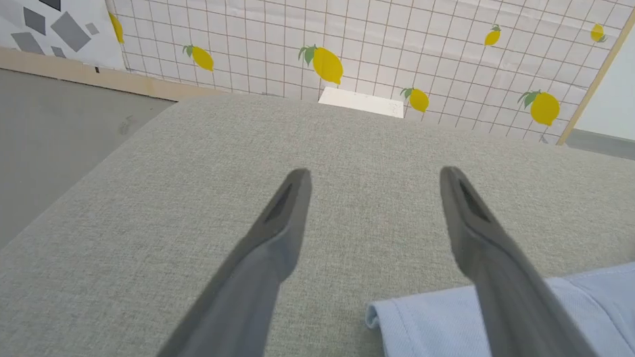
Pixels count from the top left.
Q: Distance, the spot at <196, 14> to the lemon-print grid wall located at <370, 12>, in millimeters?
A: 412 millimeters
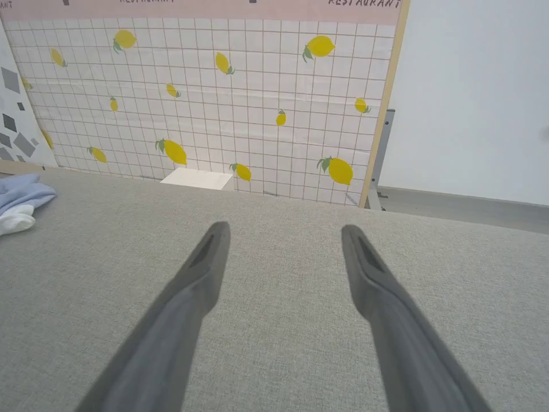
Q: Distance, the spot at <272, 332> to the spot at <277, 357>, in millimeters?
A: 22 millimeters
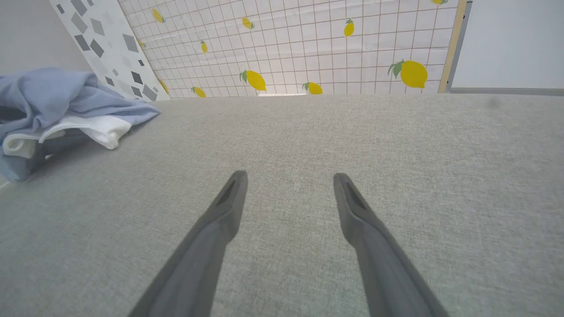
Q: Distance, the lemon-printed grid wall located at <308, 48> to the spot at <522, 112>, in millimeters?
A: 612 millimeters
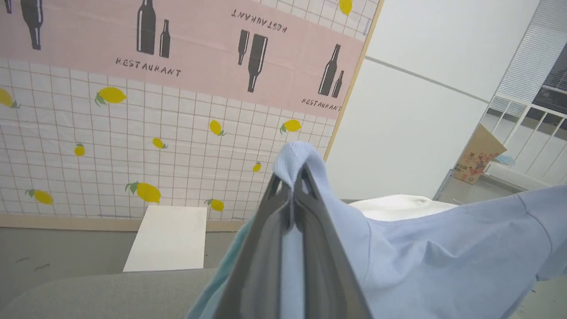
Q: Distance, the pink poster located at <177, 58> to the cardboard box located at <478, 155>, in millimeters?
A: 2635 millimeters
